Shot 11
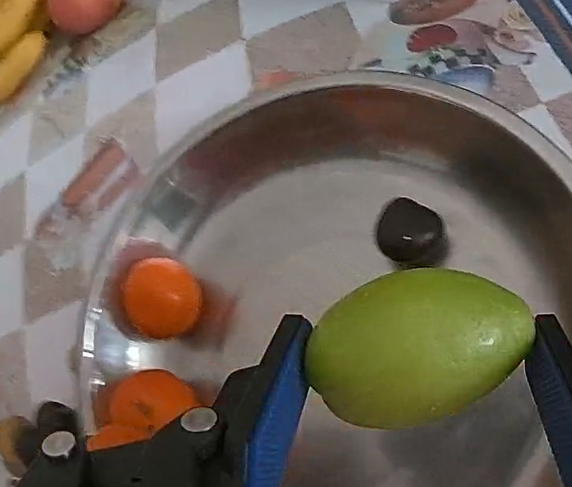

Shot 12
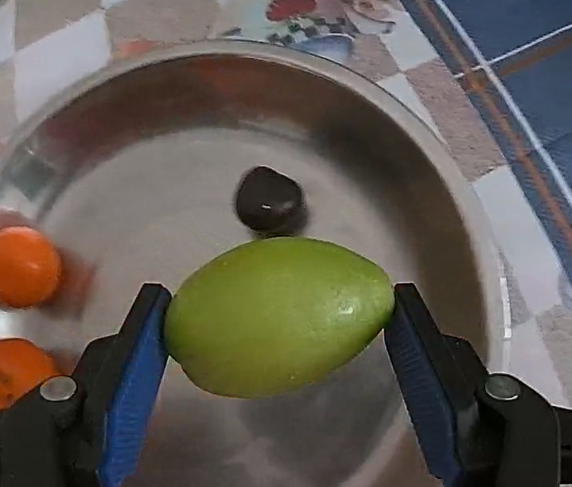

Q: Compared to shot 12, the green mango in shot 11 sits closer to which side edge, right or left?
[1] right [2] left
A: [1] right
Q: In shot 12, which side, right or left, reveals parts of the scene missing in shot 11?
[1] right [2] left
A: [1] right
